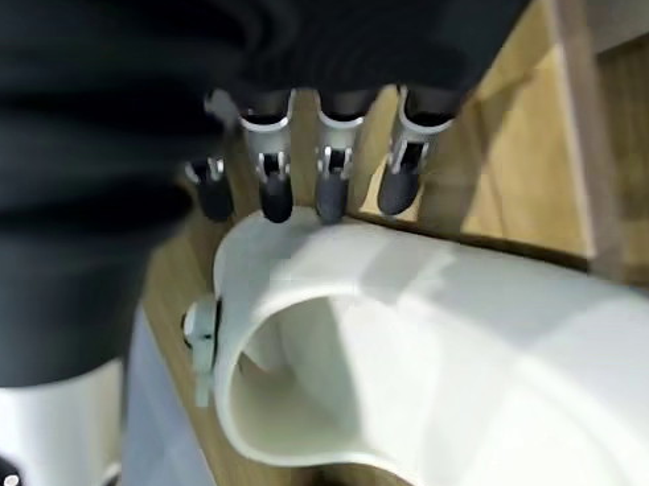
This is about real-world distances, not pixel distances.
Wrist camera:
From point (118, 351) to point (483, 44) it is 3 in.
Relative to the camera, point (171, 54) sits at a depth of 2 in.
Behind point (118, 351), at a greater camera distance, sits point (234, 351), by 3 in.
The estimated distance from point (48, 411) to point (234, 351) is 3 in.
